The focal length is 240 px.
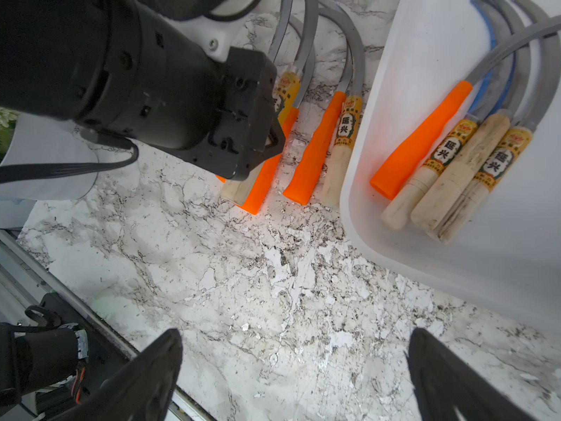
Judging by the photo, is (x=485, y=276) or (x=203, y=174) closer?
(x=485, y=276)

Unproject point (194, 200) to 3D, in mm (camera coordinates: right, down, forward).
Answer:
(-124, -14, 346)

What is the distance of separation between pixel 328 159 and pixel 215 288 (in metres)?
0.21

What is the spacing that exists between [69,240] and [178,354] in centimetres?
44.1

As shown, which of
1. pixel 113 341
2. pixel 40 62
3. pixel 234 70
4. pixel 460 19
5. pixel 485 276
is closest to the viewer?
pixel 40 62

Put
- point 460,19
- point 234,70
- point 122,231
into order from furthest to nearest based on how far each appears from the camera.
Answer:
point 122,231
point 460,19
point 234,70

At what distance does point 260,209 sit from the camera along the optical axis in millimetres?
310

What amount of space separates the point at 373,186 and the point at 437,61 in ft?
0.54

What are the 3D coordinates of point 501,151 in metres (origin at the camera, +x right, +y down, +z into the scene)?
(0.212, -0.053, 0.218)

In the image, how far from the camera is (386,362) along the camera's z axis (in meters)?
0.23

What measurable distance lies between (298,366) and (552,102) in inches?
14.51

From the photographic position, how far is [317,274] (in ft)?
0.89

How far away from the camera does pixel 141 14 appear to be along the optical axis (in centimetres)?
9.3

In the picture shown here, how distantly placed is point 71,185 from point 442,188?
51.3 cm

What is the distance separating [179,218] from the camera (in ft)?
1.14

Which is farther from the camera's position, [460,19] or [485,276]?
[460,19]

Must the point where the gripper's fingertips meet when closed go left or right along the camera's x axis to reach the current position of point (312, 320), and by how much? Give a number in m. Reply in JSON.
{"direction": "right", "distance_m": 0.033}

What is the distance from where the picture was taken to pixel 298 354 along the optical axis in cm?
26.2

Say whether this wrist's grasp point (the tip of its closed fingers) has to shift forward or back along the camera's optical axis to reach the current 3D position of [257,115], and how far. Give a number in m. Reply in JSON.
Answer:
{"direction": "forward", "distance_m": 0.035}

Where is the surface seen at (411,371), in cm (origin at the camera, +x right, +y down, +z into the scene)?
(5.4, 6.2, 9.6)

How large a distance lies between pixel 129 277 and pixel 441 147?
0.43 metres

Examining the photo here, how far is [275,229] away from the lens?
0.30 meters

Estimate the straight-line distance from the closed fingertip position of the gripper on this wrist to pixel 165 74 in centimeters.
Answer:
11.9

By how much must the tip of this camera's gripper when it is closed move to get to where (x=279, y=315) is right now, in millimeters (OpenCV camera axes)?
(-5, 64, 181)

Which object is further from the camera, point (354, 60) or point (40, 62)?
point (354, 60)

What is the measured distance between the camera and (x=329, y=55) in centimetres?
32.5

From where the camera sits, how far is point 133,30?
3.57 inches
